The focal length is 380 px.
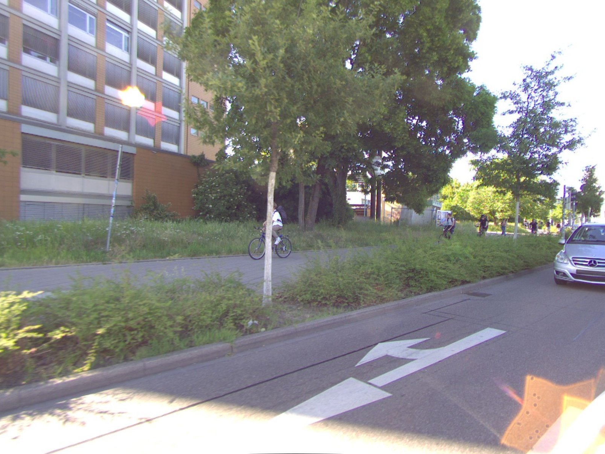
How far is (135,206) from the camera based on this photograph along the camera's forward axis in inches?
839

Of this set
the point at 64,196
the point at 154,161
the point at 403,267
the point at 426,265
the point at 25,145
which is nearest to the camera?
the point at 403,267

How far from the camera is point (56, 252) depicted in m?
9.36

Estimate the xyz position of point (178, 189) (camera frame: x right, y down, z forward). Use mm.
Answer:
(-8016, -2345, 24138)

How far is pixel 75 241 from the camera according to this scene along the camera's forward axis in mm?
9846

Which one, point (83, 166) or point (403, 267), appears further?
point (83, 166)

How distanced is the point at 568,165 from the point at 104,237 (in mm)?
16188

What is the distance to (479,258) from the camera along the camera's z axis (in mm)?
9590

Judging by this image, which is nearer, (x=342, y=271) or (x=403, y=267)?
(x=342, y=271)

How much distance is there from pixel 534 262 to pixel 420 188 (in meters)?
10.9

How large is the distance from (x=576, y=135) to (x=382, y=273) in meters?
11.2

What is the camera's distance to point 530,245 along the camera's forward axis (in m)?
13.8

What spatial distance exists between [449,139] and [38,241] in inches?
783

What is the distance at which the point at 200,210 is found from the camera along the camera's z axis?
25.4 m

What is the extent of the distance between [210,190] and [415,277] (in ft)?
62.6

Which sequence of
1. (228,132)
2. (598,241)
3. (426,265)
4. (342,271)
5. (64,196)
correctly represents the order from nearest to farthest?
(228,132)
(342,271)
(426,265)
(598,241)
(64,196)

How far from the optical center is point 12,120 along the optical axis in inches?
618

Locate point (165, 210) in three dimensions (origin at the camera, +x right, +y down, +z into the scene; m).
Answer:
(-8.02, -0.91, 21.74)

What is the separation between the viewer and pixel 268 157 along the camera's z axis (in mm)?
5661

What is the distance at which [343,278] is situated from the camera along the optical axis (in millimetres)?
6666

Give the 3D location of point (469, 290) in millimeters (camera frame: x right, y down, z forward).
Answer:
(3741, 1372, 8487)

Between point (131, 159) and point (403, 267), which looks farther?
point (131, 159)

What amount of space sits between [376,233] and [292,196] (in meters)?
10.5
